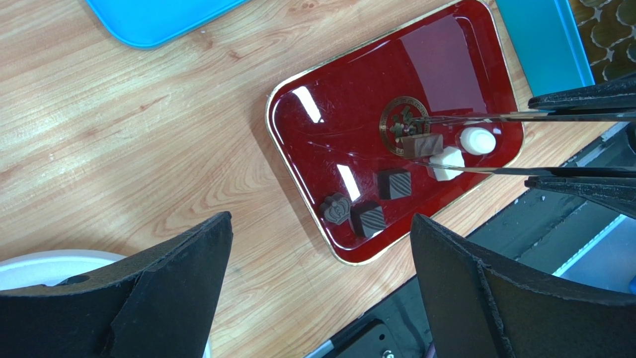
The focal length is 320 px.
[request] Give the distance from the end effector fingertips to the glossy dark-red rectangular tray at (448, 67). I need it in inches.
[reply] 9.4
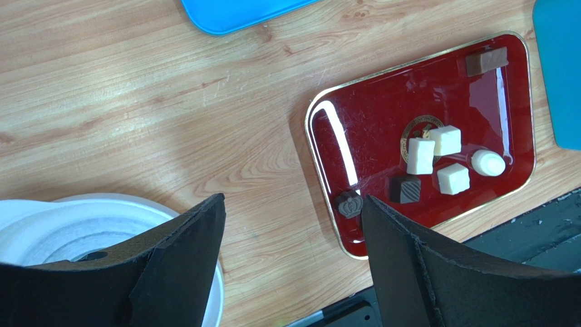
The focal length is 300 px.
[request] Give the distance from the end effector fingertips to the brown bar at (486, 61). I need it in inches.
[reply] 10.1
